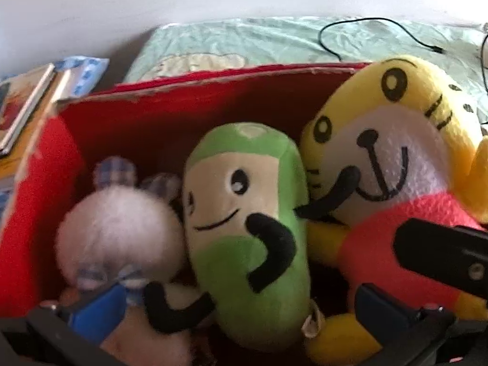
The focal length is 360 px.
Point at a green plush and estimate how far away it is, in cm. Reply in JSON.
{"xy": [244, 186], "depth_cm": 18.2}
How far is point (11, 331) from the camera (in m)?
0.078
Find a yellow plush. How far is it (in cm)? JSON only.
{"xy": [399, 122], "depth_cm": 17.4}
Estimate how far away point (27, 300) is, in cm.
17.2
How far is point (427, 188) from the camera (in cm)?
16.5
